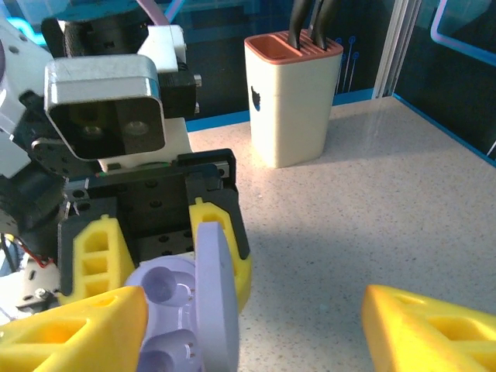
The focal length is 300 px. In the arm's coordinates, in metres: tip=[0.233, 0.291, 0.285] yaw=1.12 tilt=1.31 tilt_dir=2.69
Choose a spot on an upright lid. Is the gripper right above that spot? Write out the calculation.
Upright lid: pixel (215, 294)
Where the gripper would land: below the picture
Error right in the picture ≈ -0.011 m
Error up in the picture ≈ 0.000 m
Picture right, in the arm's axes = (cos(yaw), sin(yaw)) = (cos(1.12), sin(1.12)) = (0.436, 0.900)
Picture up, in the arm's axes = (-sin(yaw), cos(yaw)) = (-0.900, 0.436)
Move = error right * picture right + error up * picture up = -0.011 * (0.436, 0.900) + 0.000 * (-0.900, 0.436) = (-0.005, -0.010) m
New position = tip + move = (0.233, 0.291) + (-0.005, -0.010) = (0.228, 0.281) m
Length of the move = sqrt((-0.005)^2 + (-0.010)^2) = 0.011 m
Lined up (within 0.02 m)? 0.011 < 0.02, so yes
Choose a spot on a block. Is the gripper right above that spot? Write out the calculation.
Block: pixel (294, 93)
Where the gripper would land: below the picture
Error right in the picture ≈ 0.067 m
Error up in the picture ≈ 0.409 m
Picture right, in the arm's axes = (cos(yaw), sin(yaw)) = (cos(1.12), sin(1.12)) = (0.436, 0.900)
Picture up, in the arm's axes = (-sin(yaw), cos(yaw)) = (-0.900, 0.436)
Move = error right * picture right + error up * picture up = 0.067 * (0.436, 0.900) + 0.409 * (-0.900, 0.436) = (-0.339, 0.239) m
New position = tip + move = (0.233, 0.291) + (-0.339, 0.239) = (-0.106, 0.530) m
Length of the move = sqrt((-0.339)^2 + 0.239^2) = 0.415 m
Lined up (within 0.02 m)? 0.415 >= 0.02, so no
